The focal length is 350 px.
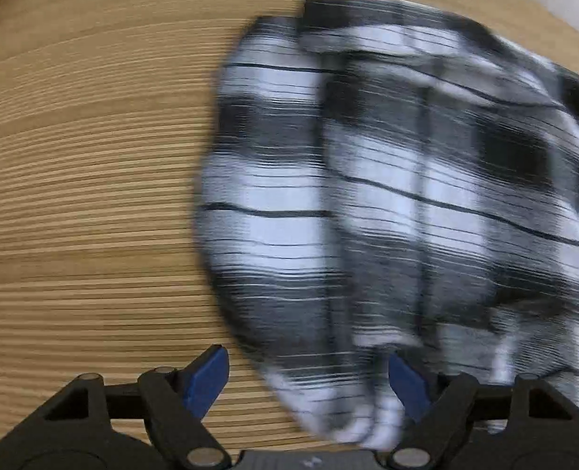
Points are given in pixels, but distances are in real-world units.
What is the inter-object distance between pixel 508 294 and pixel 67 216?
0.266m

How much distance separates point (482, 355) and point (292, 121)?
7.03 inches

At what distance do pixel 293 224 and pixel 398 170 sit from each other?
2.91 inches

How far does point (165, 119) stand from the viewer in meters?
0.203

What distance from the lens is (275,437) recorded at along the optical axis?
15.2 centimetres

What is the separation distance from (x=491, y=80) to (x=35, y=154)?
34.5 cm

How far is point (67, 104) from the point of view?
0.201 m

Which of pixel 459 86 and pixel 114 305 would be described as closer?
pixel 114 305

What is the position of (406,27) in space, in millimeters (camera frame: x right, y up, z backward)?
(91, 173, -244)

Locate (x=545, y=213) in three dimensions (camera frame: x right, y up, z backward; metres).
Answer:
(0.191, 0.020, -0.216)

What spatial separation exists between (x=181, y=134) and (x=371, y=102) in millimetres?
122

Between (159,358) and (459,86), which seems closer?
(159,358)

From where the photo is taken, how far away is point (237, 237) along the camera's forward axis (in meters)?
0.182

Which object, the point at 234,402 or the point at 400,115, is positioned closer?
the point at 234,402

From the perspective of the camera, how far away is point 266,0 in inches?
10.57

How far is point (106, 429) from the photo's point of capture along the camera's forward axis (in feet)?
0.200

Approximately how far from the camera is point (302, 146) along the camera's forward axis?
203 mm

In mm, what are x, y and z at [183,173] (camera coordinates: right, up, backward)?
(-60, 35, -192)

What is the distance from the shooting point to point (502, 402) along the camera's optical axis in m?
0.071

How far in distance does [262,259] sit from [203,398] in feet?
0.302

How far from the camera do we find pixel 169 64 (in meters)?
0.221
